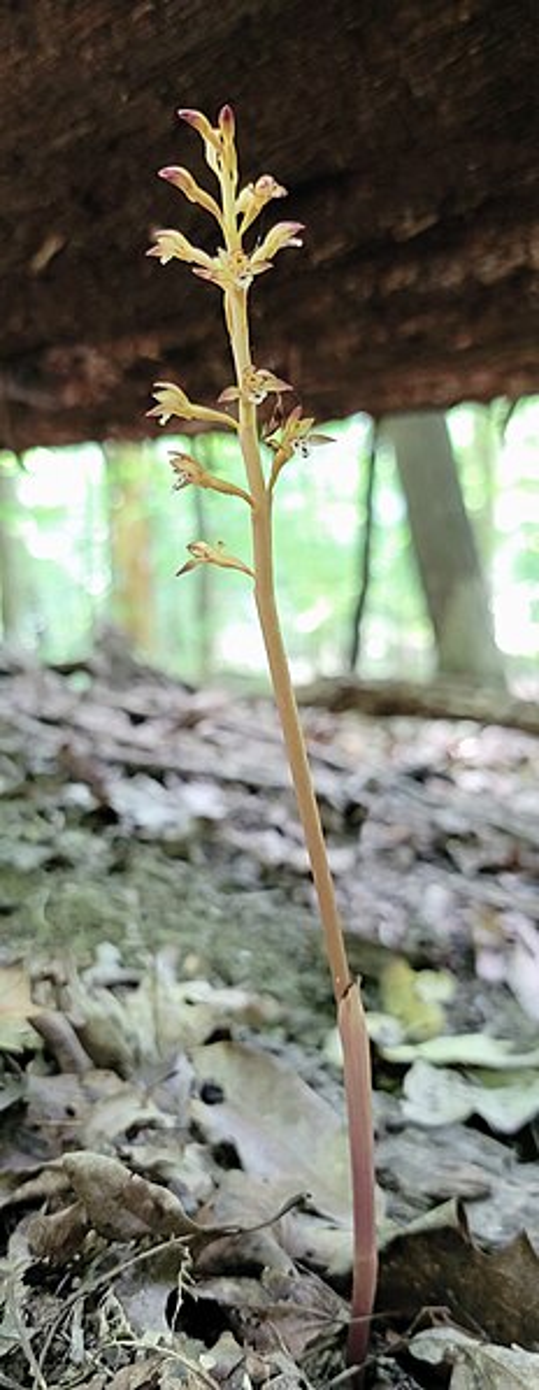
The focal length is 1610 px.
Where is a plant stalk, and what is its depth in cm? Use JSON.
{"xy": [319, 858], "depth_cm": 24.5}
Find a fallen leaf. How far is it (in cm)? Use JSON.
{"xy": [275, 1123], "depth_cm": 33.1}
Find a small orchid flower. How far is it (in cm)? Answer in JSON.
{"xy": [184, 407], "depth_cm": 24.9}
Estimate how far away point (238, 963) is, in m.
0.413
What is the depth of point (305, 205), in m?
0.381
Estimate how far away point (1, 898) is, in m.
0.418
